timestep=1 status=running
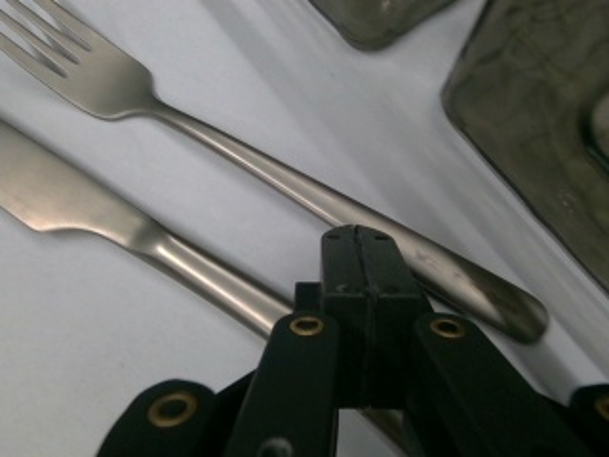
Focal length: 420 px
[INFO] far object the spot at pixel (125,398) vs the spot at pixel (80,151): The spot at pixel (80,151)
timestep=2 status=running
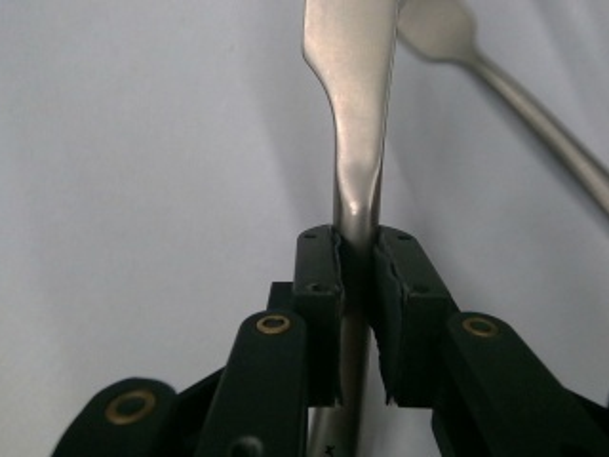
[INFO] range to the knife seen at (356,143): 92 mm
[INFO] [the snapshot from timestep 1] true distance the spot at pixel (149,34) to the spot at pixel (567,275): 147 mm
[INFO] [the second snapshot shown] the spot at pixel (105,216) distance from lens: 142 mm
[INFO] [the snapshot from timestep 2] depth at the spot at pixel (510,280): 126 mm
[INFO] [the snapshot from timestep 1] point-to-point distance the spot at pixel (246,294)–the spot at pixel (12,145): 84 mm
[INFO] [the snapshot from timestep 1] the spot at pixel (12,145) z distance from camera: 123 mm
